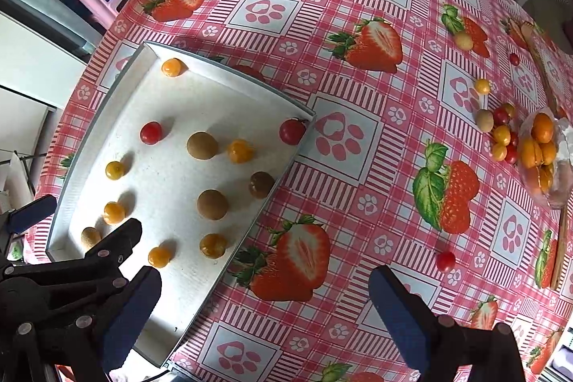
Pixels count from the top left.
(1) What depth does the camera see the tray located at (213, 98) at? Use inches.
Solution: 9.0 in.
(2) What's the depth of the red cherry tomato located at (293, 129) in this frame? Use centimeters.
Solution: 20.1 cm.
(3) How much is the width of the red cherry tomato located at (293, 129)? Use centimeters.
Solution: 2.1 cm.
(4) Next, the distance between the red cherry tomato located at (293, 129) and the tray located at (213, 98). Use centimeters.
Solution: 9.0 cm.
